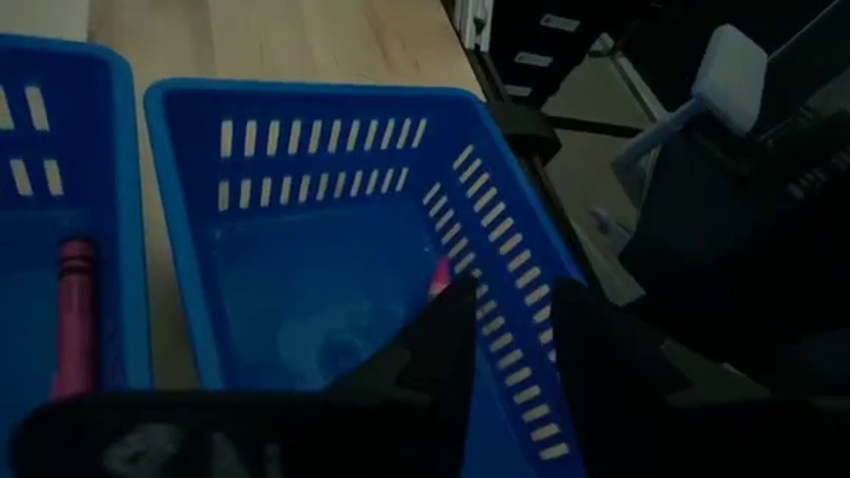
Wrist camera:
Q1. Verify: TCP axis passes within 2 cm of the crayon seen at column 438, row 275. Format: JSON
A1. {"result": false}

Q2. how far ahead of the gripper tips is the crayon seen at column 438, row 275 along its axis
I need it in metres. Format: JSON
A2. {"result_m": 0.080}

